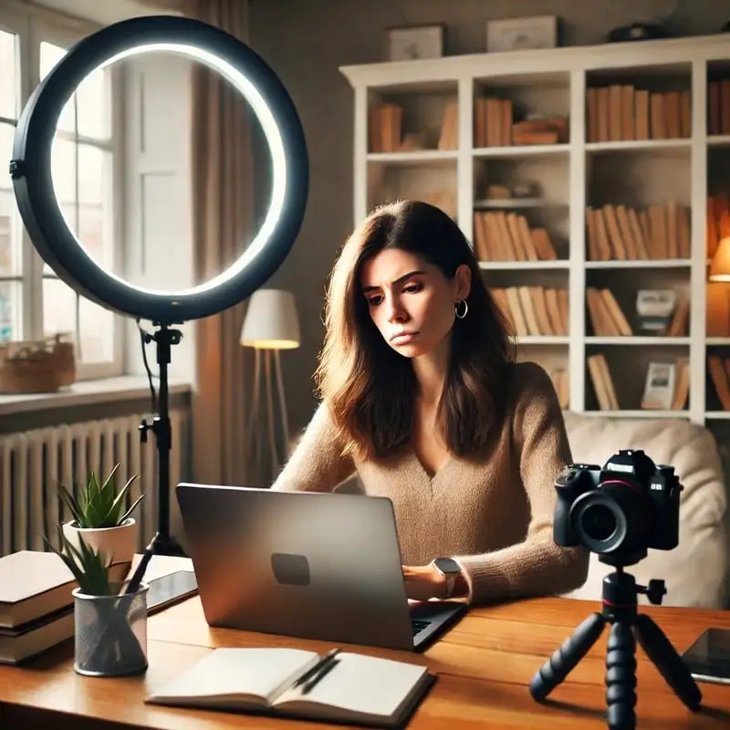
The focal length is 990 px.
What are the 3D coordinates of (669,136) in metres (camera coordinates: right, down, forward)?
(1.09, -0.82, 3.55)

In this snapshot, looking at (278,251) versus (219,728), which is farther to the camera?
(278,251)

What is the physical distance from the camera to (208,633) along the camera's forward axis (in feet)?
4.07

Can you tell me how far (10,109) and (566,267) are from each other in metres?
2.01

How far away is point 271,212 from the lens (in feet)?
5.29

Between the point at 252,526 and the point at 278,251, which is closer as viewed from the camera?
the point at 252,526

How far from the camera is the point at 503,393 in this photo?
1.71 metres

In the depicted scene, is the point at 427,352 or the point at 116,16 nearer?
the point at 427,352

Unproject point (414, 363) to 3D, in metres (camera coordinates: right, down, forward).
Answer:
(0.09, 0.00, 1.77)

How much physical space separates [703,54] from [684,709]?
2.98m

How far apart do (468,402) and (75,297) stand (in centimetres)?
214

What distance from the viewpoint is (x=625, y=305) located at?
3.79 metres

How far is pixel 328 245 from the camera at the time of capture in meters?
4.25

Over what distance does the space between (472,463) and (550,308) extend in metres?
2.12

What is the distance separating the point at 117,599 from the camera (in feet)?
3.56

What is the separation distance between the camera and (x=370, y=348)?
1774mm

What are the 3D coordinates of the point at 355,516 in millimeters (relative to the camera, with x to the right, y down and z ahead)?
(-11, 173, 1128)

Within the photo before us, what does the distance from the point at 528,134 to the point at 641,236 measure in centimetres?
56

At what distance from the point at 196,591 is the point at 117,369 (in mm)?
2400

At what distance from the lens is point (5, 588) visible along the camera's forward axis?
1196mm

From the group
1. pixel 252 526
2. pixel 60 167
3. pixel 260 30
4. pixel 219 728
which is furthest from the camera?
pixel 260 30

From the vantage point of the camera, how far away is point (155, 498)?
11.7 ft

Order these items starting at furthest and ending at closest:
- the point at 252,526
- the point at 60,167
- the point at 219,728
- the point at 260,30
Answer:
the point at 260,30 > the point at 60,167 > the point at 252,526 > the point at 219,728
